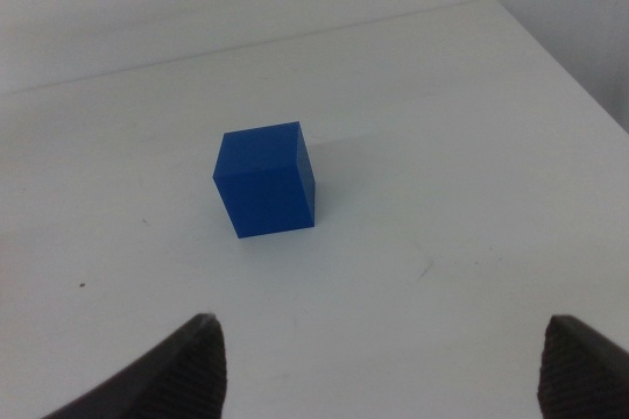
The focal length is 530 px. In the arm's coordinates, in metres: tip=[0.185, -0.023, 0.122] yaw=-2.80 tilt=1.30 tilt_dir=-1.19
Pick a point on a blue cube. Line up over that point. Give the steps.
Blue cube: at (263, 179)
Going straight down, the gripper lands: below the image
Error right in the image ≈ -0.072 m
Error up in the image ≈ 0.189 m
Image right, in the arm's axes = (cos(yaw), sin(yaw)) = (cos(-2.80), sin(-2.80)) = (-0.942, -0.335)
Image up, in the arm's axes = (-sin(yaw), cos(yaw)) = (0.335, -0.942)
Move = error right × image right + error up × image up = -0.072 × (-0.942, -0.335) + 0.189 × (0.335, -0.942) = (0.131, -0.154) m
Target = tip + move = (0.185, -0.023) + (0.131, -0.154) = (0.316, -0.177) m
Length of the move = √(0.131² + (-0.154)²) = 0.202 m
Lined up to begin with (within 0.02 m)? 0.202 ≥ 0.02, so no
